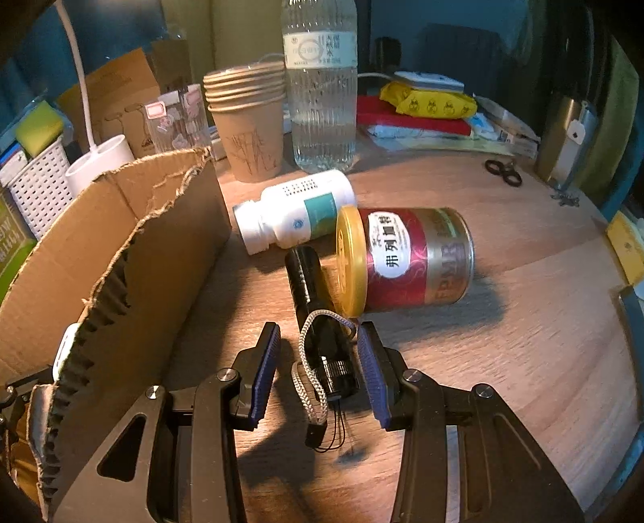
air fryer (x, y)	not in view
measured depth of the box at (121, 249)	7.3 centimetres
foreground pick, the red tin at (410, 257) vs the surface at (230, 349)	the red tin at (410, 257)
